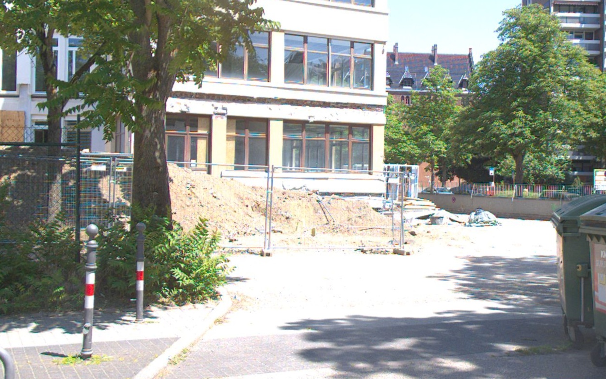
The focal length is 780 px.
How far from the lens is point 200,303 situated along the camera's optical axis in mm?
9531

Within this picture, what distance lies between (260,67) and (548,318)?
40626 mm

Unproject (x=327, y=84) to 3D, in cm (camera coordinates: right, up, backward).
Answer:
(129, 517, -4033)

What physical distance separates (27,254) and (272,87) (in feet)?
96.7

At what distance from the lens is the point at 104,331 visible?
7395 mm

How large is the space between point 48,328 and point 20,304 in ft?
5.08

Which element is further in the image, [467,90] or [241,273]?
[467,90]

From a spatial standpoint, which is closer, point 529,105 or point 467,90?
point 529,105

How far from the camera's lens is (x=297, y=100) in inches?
1560

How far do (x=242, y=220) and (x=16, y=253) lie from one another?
15.3m

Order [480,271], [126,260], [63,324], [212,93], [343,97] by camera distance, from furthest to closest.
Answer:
[343,97] → [212,93] → [480,271] → [126,260] → [63,324]

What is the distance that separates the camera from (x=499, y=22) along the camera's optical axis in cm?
5016

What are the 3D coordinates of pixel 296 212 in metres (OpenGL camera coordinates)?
(-0.22, -0.77, -27.96)

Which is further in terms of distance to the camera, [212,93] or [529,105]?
[529,105]

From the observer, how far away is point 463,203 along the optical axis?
163 feet

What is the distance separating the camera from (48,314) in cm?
865

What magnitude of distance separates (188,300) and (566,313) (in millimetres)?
4405

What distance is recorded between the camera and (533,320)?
8.80 meters

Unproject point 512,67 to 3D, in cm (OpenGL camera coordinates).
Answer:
(1467, 819, -5386)

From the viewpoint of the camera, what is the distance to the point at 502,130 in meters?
48.4

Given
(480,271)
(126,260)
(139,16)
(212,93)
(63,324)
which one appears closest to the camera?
(63,324)

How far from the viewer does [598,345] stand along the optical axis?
270 inches

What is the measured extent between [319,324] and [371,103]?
33407mm
